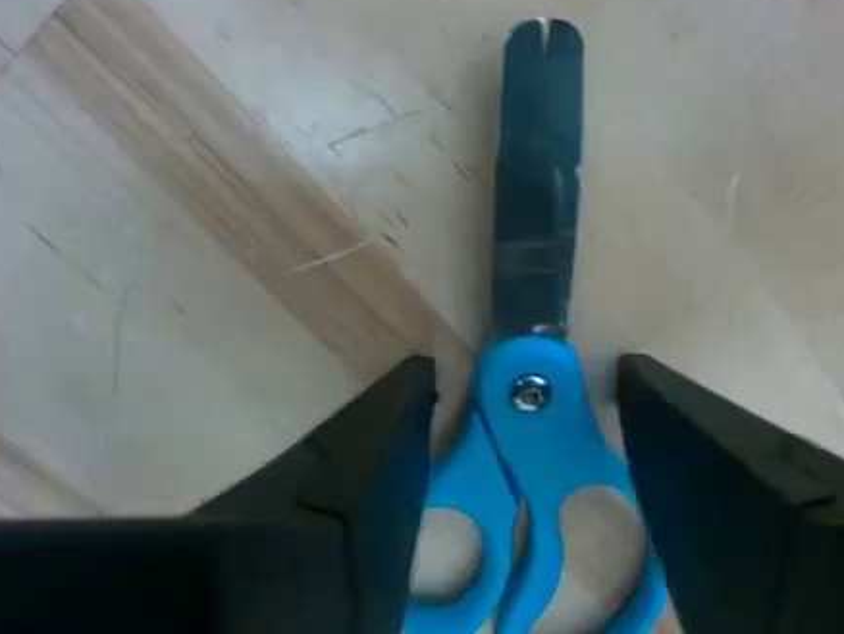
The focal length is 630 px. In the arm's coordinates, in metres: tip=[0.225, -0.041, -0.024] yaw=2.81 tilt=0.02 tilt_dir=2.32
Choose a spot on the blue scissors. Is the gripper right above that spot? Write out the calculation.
Blue scissors: pixel (530, 453)
Where the gripper would land: (539, 391)
Offset right in the image ≈ -0.003 m
Offset up in the image ≈ 0.000 m
Image right, in the arm's axes = (cos(yaw), sin(yaw)) = (cos(2.81), sin(2.81)) = (-0.946, 0.326)
Image up, in the arm's axes = (-sin(yaw), cos(yaw)) = (-0.326, -0.946)
Move = offset right * image right + offset up * image up = -0.003 * (-0.946, 0.326) + 0.000 * (-0.326, -0.946) = (0.003, -0.001) m
New position = tip + move = (0.225, -0.041) + (0.003, -0.001) = (0.228, -0.042) m
Length of the move = sqrt(0.003^2 + (-0.001)^2) = 0.003 m
Lined up (within 0.02 m)? 0.003 < 0.02, so yes
